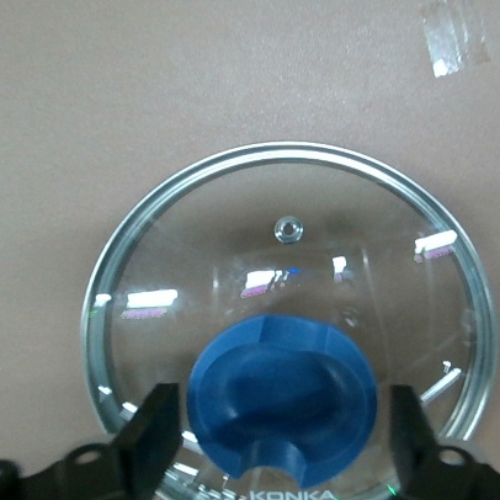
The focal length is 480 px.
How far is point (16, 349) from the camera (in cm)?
20.3
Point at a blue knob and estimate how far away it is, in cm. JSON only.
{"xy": [283, 397], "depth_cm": 16.3}
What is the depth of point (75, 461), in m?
0.109
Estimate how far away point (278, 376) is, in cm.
16.2
